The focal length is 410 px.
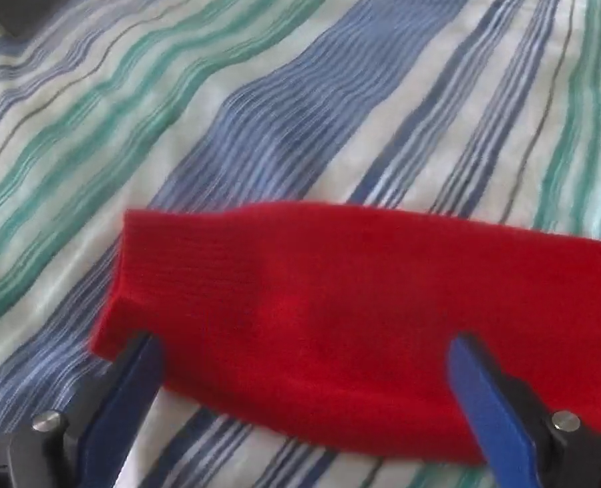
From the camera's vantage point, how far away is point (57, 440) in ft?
0.211

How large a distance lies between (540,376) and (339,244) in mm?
91

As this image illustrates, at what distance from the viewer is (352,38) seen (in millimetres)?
195

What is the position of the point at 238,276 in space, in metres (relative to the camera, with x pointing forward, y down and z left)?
(0.138, 0.011, 0.021)

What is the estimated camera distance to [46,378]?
0.385ft

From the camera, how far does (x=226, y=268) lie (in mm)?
138

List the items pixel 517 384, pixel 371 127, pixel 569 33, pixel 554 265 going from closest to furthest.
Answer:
pixel 517 384 → pixel 554 265 → pixel 371 127 → pixel 569 33

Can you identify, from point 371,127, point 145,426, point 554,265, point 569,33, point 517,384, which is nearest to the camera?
point 517,384

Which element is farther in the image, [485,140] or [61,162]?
[485,140]

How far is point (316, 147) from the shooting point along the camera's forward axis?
0.537 feet

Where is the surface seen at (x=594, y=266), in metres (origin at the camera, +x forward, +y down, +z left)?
(0.143, 0.011, -0.125)

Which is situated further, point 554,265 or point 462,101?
point 462,101

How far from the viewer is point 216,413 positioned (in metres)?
0.122

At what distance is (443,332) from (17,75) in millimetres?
237

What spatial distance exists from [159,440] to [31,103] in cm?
16.2

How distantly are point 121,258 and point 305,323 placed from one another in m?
0.069

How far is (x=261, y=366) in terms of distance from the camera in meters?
0.129

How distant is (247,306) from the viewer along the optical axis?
0.136 m

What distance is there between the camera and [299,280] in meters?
0.139

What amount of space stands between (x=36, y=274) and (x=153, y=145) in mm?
70

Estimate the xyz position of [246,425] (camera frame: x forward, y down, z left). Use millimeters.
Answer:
(122, 58, 17)

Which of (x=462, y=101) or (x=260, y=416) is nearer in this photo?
(x=260, y=416)

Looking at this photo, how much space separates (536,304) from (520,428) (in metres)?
0.081
